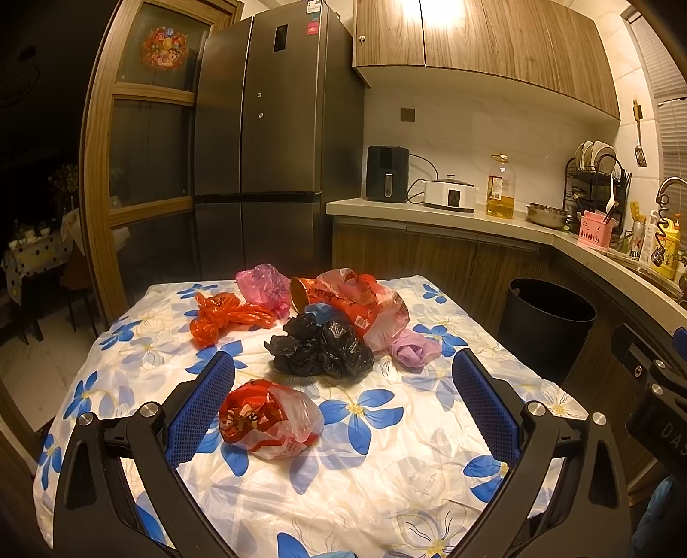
Between the black bag @ (322, 350) and the fridge, what's closest to the camera?
[a] the fridge
[b] the black bag
b

Which is the more distant of the pink bag @ (264, 286) and the large red printed bag @ (361, 301)?
[a] the pink bag
[b] the large red printed bag
a

Guess the length of the pink bag @ (264, 286).
[a] 113 mm
[b] 53 mm
[c] 239 mm
a

Longest visible extent of the black bag @ (322, 350)?
[a] 202 mm
[b] 485 mm
[c] 130 mm
[d] 313 mm
c

Need the farther of the orange bag @ (223, 318) and the blue-flowered cloth from the camera.
[a] the orange bag
[b] the blue-flowered cloth
a

What distance is the purple wad from the camera at?
[a] 775 mm
[b] 162 mm
[c] 1693 mm
[d] 355 mm
d

